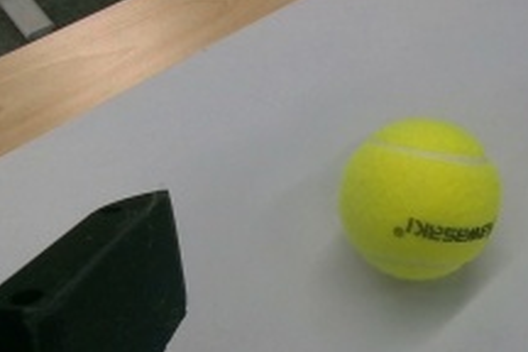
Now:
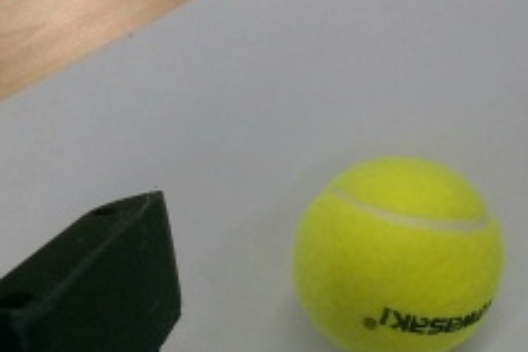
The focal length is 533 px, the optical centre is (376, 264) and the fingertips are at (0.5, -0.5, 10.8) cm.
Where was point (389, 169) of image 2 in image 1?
[412, 123]
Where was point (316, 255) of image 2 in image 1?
[358, 184]
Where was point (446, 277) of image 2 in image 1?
[455, 194]
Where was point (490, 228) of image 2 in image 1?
[488, 166]
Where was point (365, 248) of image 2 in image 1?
[394, 173]
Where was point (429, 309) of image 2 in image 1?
[443, 219]
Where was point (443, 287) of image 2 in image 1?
[453, 202]
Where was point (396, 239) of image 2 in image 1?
[417, 167]
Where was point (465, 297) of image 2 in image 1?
[471, 212]
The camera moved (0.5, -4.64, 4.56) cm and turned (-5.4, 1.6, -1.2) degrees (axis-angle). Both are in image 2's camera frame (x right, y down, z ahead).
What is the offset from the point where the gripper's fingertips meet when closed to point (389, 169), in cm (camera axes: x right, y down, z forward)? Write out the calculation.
In image 1: (412, 123)
Lens distortion: small
Corrected for the turn = (412, 123) rotated by (5.4, -1.6, 1.2) degrees = (401, 69)
Shift in y = 69 - 169 = -100 px
Pixels from centre = 69 - 264 = -195 px
Depth = (focal length * move down - pixels from centre * move ahead) / shift = (533 * (-4.64) - (-195) * 4.56) / (-100) = (-2473.12 - (-889.2)) / (-100) = -1583.92 / (-100) = 15.8 cm
Right of the camera = (x - centre x) * depth / focal length = (389 - 376) * 15.8 / 533 = 0.4 cm
Down from the camera = (y - centre y) * depth / focal length = (169 - 264) * 15.8 / 533 = -2.8 cm
Offset = (right, down, depth) - fingertips = (0.4, -2.8, 15.8) - (0.5, -0.5, 10.8) = (-0.1, -2.3, 5.0) cm
Would closing now pinch that exact spot? no
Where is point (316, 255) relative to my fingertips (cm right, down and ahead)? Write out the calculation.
In image 1: (358, 184)
Lens distortion: small
Corrected for the turn = (358, 184) rotated by (5.4, -1.6, 1.2) degrees = (345, 131)
Shift in y = 131 - 255 = -124 px
Pixels from centre = 131 - 264 = -133 px
Depth = (focal length * move down - pixels from centre * move ahead) / shift = (533 * (-4.64) - (-133) * 4.56) / (-124) = (-2473.12 - (-606.48)) / (-124) = -1866.64 / (-124) = 15.1 cm
Right of the camera = (x - centre x) * depth / focal length = (316 - 376) * 15.1 / 533 = -1.7 cm
Down from the camera = (y - centre y) * depth / focal length = (255 - 264) * 15.1 / 533 = -0.3 cm
Offset = (right, down, depth) - fingertips = (-1.7, -0.3, 15.1) - (0.5, -0.5, 10.8) = (-2.2, 0.2, 4.3) cm
Would closing now pinch that exact spot? no
